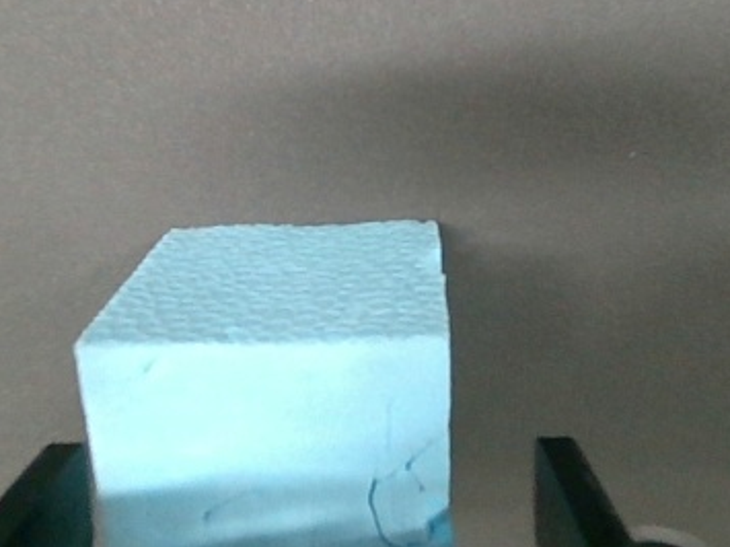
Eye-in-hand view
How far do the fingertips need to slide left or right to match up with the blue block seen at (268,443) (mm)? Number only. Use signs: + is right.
-4

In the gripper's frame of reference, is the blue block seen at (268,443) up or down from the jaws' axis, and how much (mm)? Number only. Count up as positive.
30

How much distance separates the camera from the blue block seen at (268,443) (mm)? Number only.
117

